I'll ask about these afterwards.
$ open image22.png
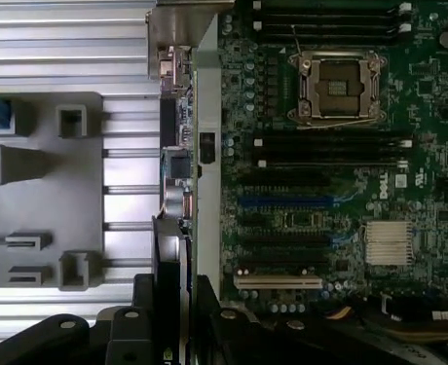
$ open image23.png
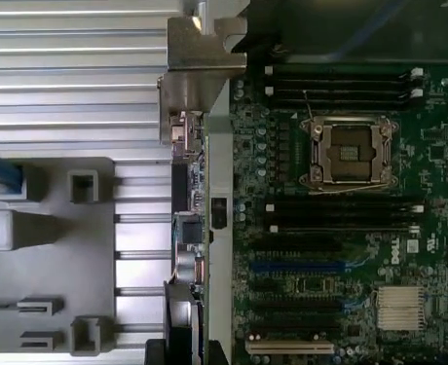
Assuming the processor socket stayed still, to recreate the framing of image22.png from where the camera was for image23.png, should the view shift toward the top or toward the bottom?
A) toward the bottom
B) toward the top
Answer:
A)
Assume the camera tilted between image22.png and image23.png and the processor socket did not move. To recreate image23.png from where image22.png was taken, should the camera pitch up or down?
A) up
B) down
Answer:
A)
